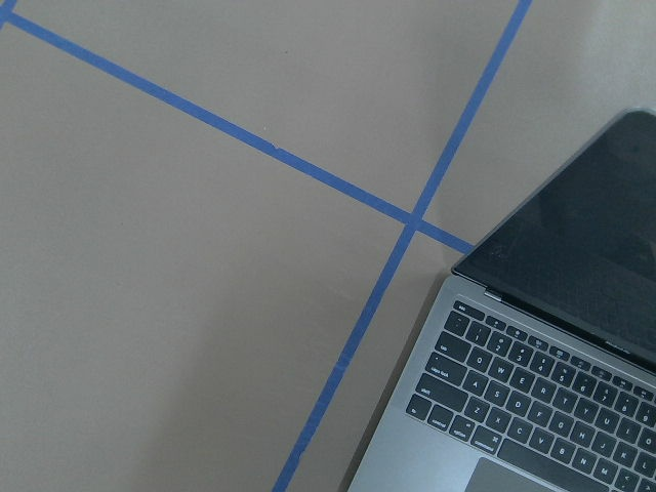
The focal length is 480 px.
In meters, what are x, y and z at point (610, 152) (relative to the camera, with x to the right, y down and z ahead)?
(0.140, -0.048, 0.236)

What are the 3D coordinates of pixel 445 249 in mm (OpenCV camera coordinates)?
(100, 1, 406)

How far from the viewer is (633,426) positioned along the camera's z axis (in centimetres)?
39.0

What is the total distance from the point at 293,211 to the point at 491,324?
190mm

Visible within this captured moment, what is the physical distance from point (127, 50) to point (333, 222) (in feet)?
0.77

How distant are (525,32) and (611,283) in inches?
9.12

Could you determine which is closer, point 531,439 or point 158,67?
point 531,439

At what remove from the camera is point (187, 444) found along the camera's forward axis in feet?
1.29

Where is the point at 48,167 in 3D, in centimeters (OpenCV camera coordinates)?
(-24.1, -6.9, 40.9)

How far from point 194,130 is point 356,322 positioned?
216mm

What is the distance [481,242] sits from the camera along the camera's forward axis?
0.35 meters

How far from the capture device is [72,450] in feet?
1.29

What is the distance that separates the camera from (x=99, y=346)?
399 millimetres

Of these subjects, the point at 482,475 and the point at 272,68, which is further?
the point at 272,68

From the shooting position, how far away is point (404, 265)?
40.4 centimetres

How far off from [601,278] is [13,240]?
18.33 inches

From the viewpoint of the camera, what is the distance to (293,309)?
401 mm

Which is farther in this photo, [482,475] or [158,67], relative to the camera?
[158,67]

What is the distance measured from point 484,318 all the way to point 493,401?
6.8 cm

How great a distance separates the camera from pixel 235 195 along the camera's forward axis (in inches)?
16.05

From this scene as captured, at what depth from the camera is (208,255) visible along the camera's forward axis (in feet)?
1.33
